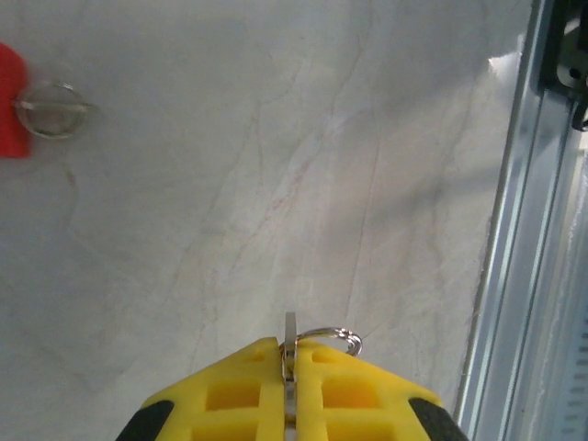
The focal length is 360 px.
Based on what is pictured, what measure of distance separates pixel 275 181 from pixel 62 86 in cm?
9.8

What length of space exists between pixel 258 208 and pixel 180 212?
1.46 inches

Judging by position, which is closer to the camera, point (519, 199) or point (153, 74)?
point (153, 74)

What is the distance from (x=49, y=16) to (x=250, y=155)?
97 mm

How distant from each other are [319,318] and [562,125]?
0.687 ft

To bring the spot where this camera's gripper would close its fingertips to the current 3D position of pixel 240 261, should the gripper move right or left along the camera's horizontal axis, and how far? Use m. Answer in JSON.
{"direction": "left", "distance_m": 0.025}

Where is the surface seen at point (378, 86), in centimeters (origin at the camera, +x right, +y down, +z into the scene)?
(4.8, -7.2, 19.3)

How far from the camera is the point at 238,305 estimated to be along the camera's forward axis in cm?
18.1

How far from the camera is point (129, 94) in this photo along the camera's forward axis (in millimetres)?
154

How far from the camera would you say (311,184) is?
0.611 feet

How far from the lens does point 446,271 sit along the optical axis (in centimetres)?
22.2

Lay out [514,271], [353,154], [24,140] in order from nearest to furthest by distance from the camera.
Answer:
[24,140] → [353,154] → [514,271]

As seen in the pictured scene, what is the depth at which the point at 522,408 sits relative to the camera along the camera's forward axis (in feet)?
0.840

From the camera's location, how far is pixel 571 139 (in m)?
0.244

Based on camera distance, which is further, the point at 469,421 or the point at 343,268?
the point at 469,421

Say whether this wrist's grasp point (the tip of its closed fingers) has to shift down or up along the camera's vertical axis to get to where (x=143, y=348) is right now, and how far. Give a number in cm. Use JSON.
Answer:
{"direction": "down", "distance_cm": 2.4}

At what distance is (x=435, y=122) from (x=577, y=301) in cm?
18.3

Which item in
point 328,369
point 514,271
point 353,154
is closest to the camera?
point 328,369

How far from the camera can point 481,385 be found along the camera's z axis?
24.2 cm

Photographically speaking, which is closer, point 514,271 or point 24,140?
point 24,140

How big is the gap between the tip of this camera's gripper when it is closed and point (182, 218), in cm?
9.7

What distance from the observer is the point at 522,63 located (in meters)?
0.223

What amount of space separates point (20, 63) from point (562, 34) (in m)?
0.291

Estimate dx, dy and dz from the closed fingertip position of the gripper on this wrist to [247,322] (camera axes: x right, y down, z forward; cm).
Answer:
(-2.2, 1.6, 9.1)

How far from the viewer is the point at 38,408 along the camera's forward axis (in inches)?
6.15

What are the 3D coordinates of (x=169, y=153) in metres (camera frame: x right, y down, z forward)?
(-0.054, -0.031, 0.162)

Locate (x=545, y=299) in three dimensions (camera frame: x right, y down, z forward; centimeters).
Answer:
(18.0, 5.4, 25.0)
